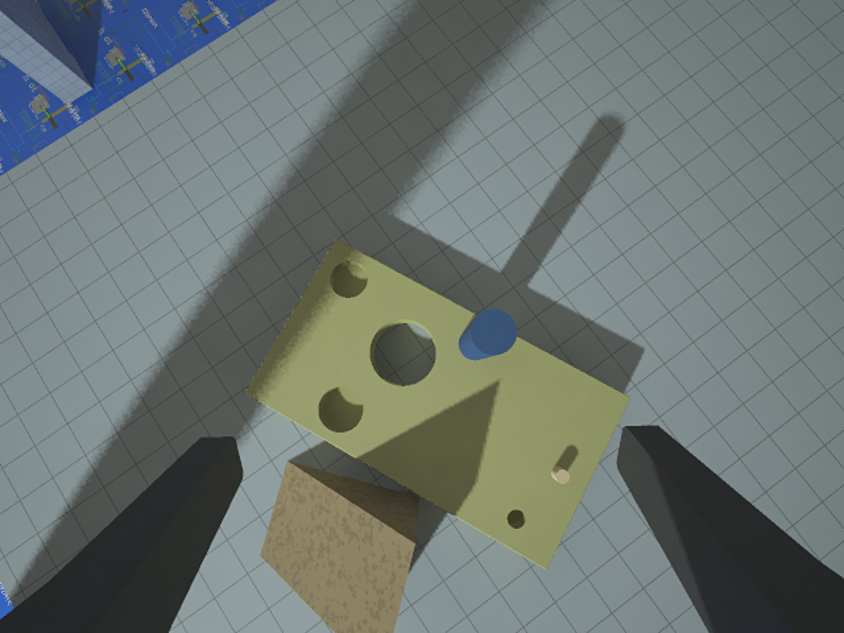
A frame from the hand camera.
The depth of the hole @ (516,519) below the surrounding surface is 9 mm.
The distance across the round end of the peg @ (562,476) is 7 mm.
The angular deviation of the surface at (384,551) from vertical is 50 degrees.
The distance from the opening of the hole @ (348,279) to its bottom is 9 mm.
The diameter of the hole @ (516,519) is 9 mm.
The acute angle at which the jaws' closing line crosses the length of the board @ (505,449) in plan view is 31 degrees.
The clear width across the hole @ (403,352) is 37 mm.
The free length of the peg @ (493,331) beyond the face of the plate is 69 mm.
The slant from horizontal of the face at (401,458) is 0 degrees.
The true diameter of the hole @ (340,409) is 25 mm.
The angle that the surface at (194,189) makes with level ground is 0 degrees.
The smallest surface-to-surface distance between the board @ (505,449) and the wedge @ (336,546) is 5 mm.
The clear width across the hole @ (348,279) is 21 mm.
